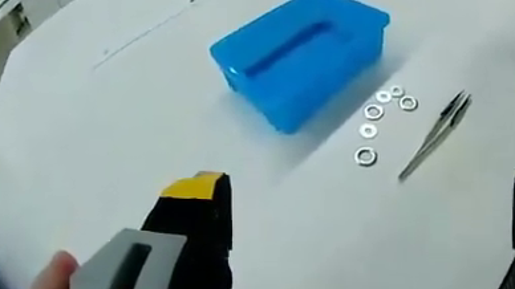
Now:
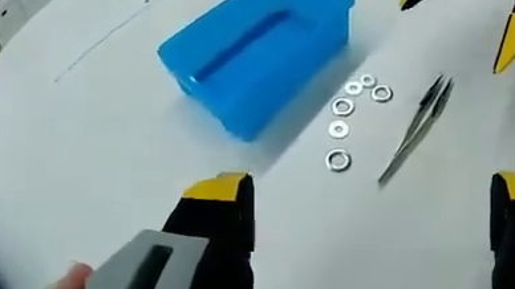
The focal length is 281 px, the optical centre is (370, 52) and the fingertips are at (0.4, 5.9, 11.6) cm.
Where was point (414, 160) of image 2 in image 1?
[433, 162]
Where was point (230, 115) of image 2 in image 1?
[275, 111]
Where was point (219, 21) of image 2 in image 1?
[268, 27]
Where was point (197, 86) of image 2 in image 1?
[245, 83]
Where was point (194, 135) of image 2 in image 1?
[238, 127]
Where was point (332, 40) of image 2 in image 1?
[367, 53]
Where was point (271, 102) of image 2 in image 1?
[311, 103]
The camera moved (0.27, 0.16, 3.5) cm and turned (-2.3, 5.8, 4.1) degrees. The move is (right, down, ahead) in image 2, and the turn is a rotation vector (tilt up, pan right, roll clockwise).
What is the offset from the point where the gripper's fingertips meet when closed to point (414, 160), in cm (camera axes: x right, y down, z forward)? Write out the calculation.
Match in image 1: (433, 162)
Lens distortion: too large to triangulate
Depth ≈ 19.9 cm
Right of the camera ≈ 3.3 cm
Down from the camera ≈ 8.1 cm
Offset = (right, down, depth) - fingertips = (3.3, 8.1, 19.9) - (0.4, 5.9, 11.6) = (2.9, 2.2, 8.3) cm
Between the fingers? no
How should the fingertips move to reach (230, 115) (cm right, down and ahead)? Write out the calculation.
Match in image 1: (275, 111)
Lens distortion: too large to triangulate
Depth ≈ 17.1 cm
Right of the camera ≈ -9.5 cm
Down from the camera ≈ 4.3 cm
Offset = (right, down, depth) - fingertips = (-9.5, 4.3, 17.1) - (0.4, 5.9, 11.6) = (-9.9, -1.6, 5.5) cm
Between the fingers? no
